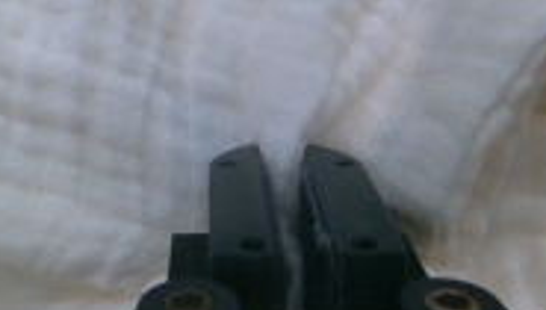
Say the depth of pixel (473, 28). Round it.
Answer: Approximately 4 inches.
Less than 2 inches between the lens and pixel (202, 302)? Return a boolean.
Answer: false
From where this photo was taken, how far away is pixel (101, 119)? Round it.
Answer: Roughly 4 inches.
how far pixel (364, 110) from pixel (202, 302)
Round it.
Answer: That's roughly 2 inches.
I want to know how far pixel (364, 110) is from the camera. Round it.
Answer: Approximately 4 inches.
Distance of pixel (399, 116) from the lens? Round it.
Answer: About 4 inches from the camera.
